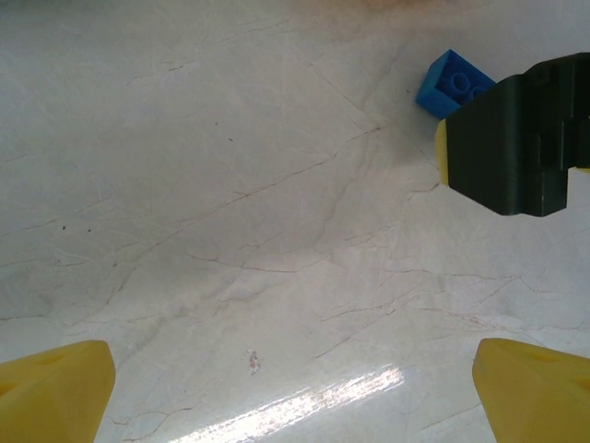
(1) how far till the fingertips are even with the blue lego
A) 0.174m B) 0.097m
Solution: A)
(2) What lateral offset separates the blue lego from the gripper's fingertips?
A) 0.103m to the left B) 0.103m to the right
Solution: B)
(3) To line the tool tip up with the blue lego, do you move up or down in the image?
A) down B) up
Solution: B)
